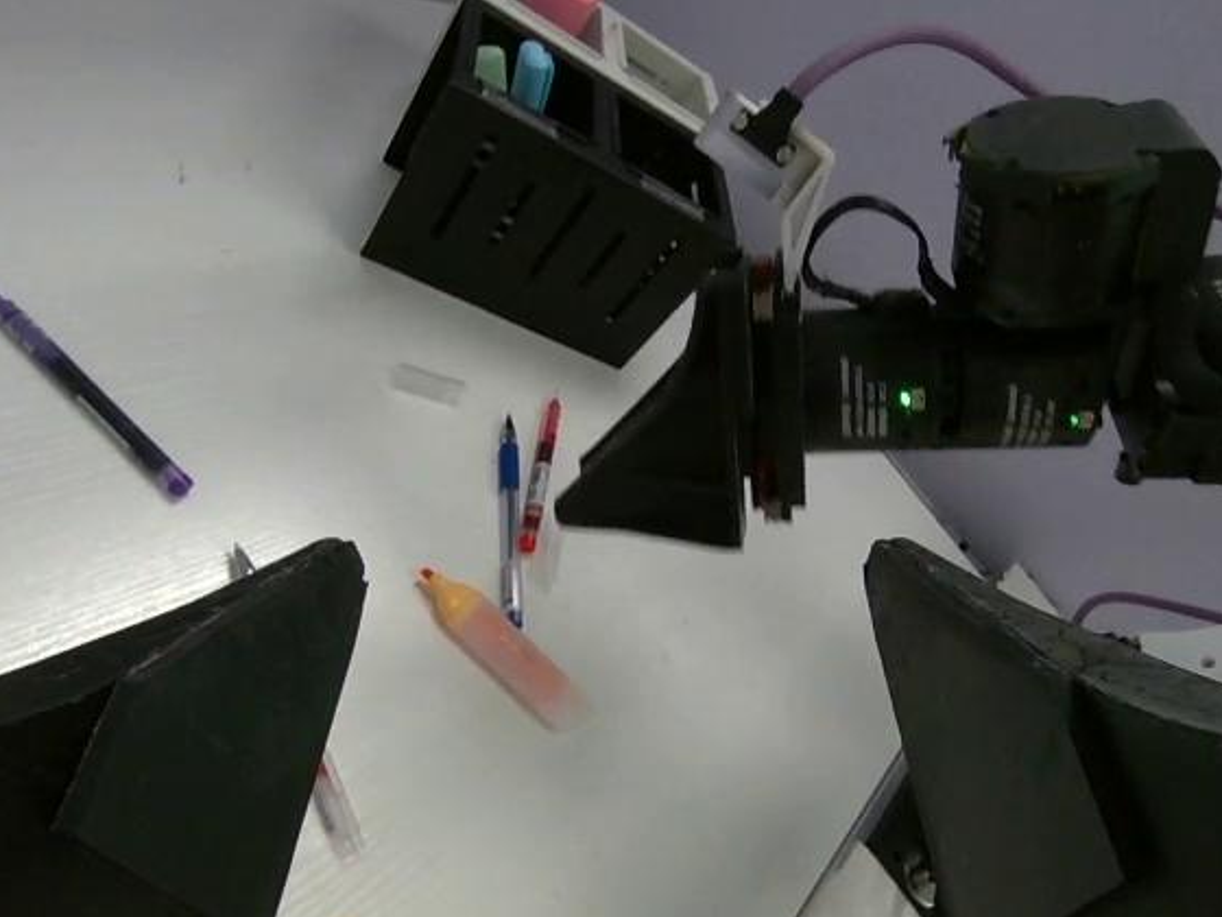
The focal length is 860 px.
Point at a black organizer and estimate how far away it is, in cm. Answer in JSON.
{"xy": [574, 219], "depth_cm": 49.2}
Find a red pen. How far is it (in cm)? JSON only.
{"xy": [540, 472], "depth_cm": 48.4}
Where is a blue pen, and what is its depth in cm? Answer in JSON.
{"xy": [511, 564], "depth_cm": 43.9}
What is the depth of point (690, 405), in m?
0.300
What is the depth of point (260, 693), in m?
0.112
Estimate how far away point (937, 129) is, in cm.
70.8
